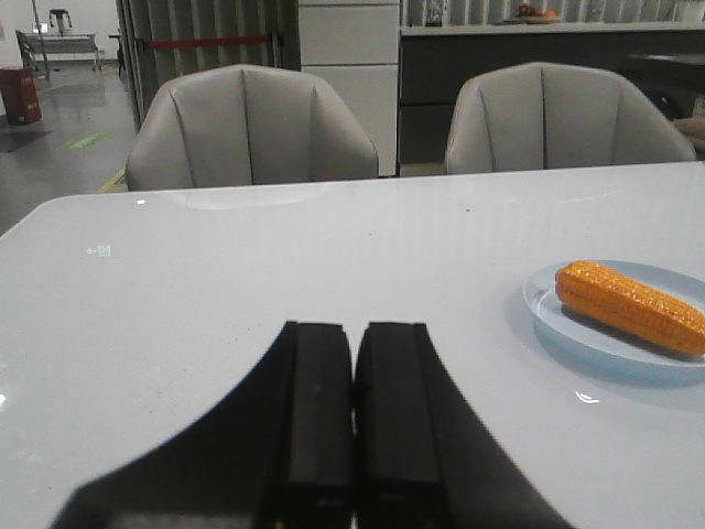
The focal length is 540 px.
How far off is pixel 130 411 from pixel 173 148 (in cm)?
77.2

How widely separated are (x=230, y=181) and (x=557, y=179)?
2.125 feet

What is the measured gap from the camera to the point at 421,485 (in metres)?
0.071

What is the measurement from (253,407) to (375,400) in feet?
0.063

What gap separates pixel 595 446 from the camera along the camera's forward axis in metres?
0.347

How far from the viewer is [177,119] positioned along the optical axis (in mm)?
1086

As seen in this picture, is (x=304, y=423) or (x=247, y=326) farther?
(x=247, y=326)

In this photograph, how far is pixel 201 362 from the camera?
437mm

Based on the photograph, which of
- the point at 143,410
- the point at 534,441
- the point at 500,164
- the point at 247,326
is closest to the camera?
the point at 534,441

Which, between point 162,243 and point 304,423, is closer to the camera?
point 304,423

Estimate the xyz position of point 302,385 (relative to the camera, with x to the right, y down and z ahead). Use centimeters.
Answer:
(-0.9, 2.5, 9.2)

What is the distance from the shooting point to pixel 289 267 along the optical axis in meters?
0.602

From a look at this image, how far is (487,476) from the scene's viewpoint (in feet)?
0.238

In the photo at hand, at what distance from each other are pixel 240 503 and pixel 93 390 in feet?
1.305

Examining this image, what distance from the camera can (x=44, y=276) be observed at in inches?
23.22

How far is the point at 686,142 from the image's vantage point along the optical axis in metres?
1.018

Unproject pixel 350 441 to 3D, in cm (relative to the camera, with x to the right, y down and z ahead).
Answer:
(0.0, 3.0, 8.0)

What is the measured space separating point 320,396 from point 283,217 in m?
0.668

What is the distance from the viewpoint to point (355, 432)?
0.087 meters

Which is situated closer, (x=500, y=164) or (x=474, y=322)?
(x=474, y=322)

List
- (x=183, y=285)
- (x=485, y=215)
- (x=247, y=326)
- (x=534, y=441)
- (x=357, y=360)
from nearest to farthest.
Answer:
(x=357, y=360) → (x=534, y=441) → (x=247, y=326) → (x=183, y=285) → (x=485, y=215)

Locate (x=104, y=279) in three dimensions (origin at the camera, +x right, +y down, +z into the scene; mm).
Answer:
(-266, 42, 580)

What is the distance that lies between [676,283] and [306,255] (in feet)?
1.249
